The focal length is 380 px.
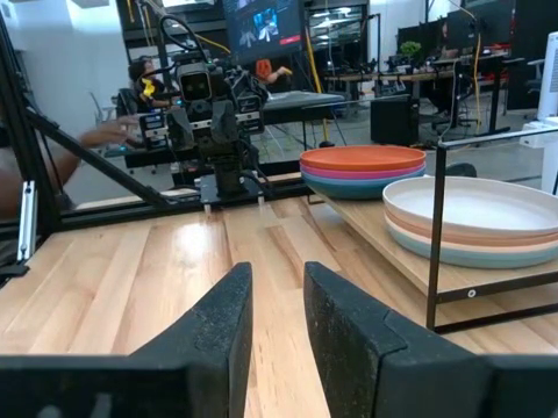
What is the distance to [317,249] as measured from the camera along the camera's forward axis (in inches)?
21.51

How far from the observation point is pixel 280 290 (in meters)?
0.451

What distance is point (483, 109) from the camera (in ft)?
12.324

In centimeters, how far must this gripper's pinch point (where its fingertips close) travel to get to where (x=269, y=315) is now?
31.1

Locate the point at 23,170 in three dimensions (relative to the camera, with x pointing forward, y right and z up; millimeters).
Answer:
(641, -460, 71)

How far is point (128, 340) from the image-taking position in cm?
37.9

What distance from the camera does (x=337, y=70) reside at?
443.5cm

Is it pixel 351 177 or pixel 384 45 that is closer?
pixel 351 177

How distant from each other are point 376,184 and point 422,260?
17.7 centimetres

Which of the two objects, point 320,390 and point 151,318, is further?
point 151,318

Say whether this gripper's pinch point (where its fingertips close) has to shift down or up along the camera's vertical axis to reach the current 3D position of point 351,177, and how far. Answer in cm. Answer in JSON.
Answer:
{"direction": "up", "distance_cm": 6.5}

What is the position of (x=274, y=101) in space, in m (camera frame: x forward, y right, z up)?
(1.249, -0.016, 0.354)

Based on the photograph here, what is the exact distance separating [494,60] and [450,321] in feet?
12.946

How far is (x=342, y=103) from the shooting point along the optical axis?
44.40 inches

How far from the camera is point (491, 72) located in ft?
11.960

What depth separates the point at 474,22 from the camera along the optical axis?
11.651 feet

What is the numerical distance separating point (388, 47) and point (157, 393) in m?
4.812

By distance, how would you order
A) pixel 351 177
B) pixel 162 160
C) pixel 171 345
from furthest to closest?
1. pixel 162 160
2. pixel 351 177
3. pixel 171 345

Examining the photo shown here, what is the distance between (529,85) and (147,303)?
164.45 inches

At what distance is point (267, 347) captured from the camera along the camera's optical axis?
1.175ft

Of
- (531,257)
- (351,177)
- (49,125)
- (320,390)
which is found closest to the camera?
(320,390)

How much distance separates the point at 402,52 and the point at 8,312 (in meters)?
4.456

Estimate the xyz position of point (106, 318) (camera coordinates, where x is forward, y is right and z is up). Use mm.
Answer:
(416, -198, -126)

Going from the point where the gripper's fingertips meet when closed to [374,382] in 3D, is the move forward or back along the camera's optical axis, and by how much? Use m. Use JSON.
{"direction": "back", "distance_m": 0.044}

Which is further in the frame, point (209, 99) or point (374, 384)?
point (209, 99)

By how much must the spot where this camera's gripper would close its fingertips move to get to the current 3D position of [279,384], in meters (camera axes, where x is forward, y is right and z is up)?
(0.205, -0.001, -0.128)

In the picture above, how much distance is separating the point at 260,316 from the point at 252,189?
15.69 inches
